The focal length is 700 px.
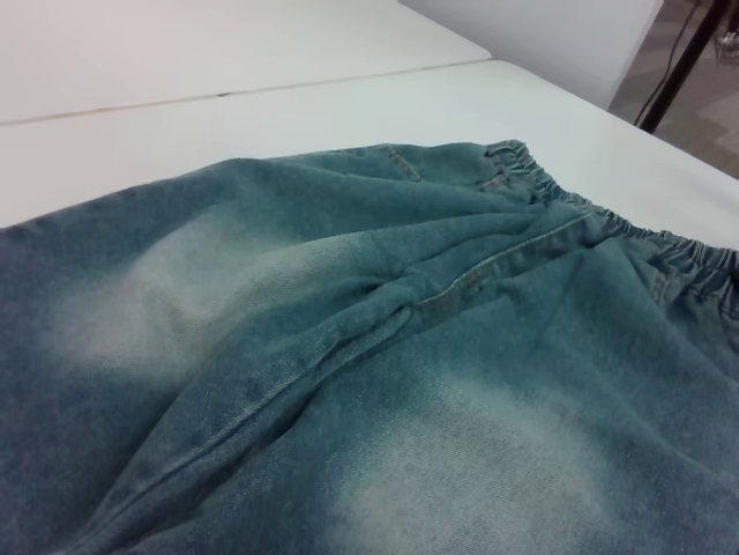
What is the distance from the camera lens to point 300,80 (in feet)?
2.051

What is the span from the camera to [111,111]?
1.556 ft

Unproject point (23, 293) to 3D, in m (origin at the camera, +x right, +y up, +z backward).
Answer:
(-0.147, -0.005, -0.308)

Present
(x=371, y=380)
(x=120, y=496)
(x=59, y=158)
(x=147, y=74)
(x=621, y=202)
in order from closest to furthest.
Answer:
(x=120, y=496) → (x=371, y=380) → (x=59, y=158) → (x=147, y=74) → (x=621, y=202)

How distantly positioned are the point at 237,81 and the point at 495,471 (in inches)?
15.95

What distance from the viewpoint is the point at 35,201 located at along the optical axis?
0.370 meters

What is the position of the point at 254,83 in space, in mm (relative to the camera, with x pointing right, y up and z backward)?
(-89, 164, -587)

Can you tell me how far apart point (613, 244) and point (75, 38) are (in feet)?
1.409

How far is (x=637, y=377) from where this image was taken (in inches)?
15.31

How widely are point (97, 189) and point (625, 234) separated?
0.346 meters

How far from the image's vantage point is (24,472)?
240mm

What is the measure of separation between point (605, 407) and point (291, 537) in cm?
18.4

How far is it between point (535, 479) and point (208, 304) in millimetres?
162

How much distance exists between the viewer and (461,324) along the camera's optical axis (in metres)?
0.350

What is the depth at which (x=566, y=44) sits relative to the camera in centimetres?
89.8

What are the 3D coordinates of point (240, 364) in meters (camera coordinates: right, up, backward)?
(-0.046, -0.032, -0.265)

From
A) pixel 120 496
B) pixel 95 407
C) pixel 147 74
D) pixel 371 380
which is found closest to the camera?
pixel 120 496

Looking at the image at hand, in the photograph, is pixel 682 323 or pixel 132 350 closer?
pixel 132 350

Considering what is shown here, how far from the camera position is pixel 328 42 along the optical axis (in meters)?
0.737

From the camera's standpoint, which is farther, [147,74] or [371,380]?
[147,74]

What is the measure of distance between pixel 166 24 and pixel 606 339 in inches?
18.51

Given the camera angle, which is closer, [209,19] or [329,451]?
[329,451]

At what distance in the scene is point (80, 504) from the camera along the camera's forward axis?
236mm
